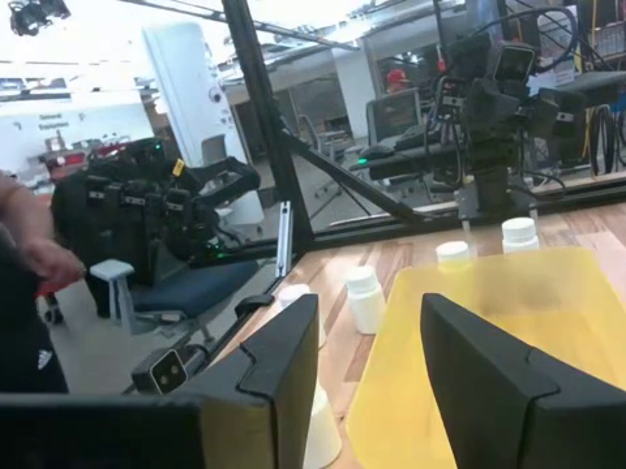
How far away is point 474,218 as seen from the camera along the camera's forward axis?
708 mm

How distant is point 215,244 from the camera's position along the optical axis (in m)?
0.95

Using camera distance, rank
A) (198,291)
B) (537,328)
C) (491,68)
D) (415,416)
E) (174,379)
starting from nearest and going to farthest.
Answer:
(415,416)
(537,328)
(174,379)
(491,68)
(198,291)

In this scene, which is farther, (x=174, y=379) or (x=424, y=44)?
(x=424, y=44)

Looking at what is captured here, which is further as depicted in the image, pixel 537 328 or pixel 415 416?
pixel 537 328

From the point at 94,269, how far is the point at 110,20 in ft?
10.42

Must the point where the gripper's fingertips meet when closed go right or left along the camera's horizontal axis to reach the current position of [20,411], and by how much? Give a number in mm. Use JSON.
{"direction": "left", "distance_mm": 40}

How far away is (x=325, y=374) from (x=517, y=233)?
0.27 metres

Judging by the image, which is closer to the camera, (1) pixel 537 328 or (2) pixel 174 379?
(1) pixel 537 328

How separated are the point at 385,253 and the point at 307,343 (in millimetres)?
643

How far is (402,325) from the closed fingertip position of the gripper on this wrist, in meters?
0.33

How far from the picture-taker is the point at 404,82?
156.04 inches

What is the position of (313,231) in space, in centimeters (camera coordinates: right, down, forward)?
(0.2, -0.6, 86.4)

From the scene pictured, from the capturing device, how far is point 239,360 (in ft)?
0.23

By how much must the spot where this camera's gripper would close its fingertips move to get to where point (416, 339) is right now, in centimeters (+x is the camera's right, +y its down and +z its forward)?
(9.4, 9.1, 33.5)

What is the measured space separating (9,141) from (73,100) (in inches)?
24.94

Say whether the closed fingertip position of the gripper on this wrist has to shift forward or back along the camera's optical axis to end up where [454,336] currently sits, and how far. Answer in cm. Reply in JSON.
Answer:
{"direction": "back", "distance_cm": 2.6}

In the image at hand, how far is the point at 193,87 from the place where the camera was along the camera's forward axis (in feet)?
11.51

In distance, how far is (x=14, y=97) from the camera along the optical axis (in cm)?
373.3

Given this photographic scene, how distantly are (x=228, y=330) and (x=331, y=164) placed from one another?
36.3 centimetres

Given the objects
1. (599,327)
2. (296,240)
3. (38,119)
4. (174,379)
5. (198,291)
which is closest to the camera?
(599,327)

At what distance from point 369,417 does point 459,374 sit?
0.24 m

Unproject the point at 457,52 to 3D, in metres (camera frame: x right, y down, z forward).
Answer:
(0.195, -0.246, 0.566)

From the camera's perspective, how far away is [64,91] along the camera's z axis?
390.7 cm

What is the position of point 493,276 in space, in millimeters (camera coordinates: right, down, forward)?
(189, 44, 434)

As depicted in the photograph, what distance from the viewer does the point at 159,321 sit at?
5.957ft

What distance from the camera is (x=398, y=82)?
3.97 metres
